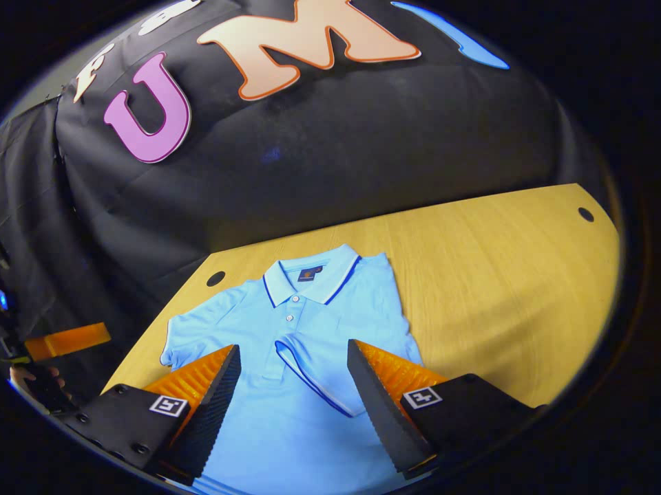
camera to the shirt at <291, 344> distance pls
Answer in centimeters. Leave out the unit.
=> 22.6
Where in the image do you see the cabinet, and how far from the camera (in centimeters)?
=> no cabinet in this image
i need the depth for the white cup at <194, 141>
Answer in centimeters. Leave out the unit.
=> white cup not found
